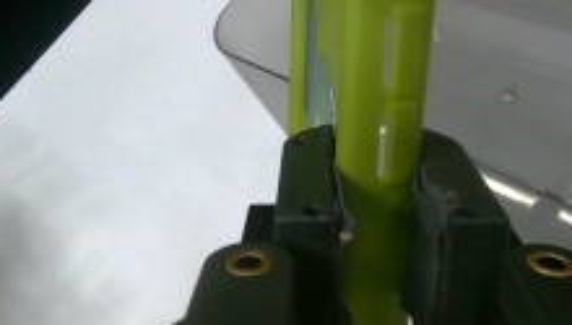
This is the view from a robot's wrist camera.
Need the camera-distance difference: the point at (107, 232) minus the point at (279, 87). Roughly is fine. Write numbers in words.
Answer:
eleven centimetres
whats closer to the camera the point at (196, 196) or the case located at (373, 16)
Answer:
the case located at (373, 16)
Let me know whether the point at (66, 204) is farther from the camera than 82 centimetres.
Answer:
no
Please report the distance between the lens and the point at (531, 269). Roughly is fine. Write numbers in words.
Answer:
seven centimetres
